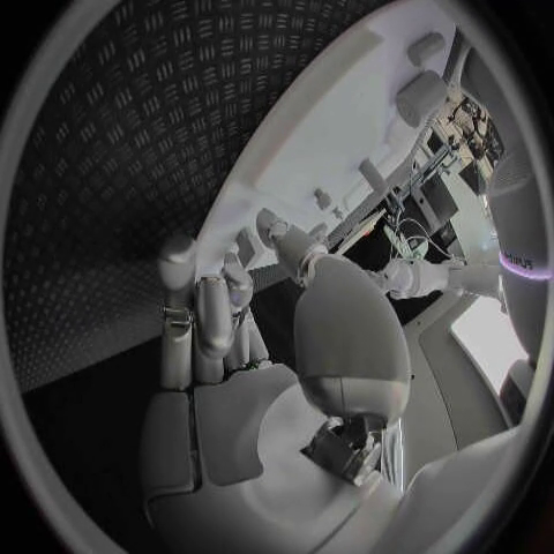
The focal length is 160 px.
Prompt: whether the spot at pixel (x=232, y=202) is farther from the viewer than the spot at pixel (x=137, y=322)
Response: no

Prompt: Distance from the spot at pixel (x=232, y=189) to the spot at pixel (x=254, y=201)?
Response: around 1.0 in

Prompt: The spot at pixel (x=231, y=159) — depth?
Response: around 3.2 in

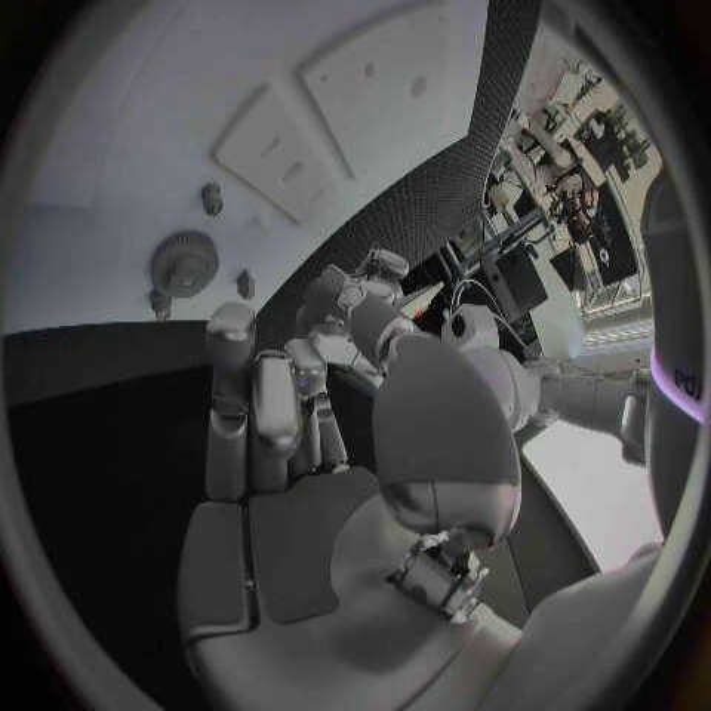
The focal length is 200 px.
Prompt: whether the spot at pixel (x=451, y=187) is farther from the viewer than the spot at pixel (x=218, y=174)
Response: yes

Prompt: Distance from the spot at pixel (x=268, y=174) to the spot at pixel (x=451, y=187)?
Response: around 12.0 in

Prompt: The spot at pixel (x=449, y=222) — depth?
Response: around 16.0 in

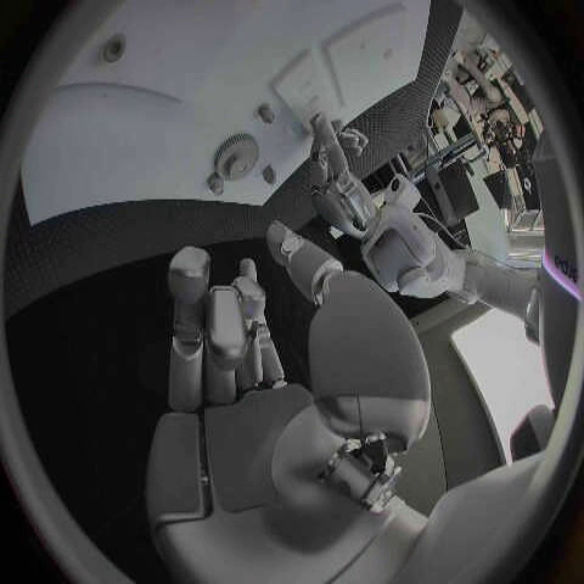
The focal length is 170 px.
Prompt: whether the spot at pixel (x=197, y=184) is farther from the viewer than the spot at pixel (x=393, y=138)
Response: no

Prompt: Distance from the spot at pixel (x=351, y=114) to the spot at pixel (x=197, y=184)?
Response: around 10.3 in

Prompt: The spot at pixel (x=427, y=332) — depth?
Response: around 74.1 in

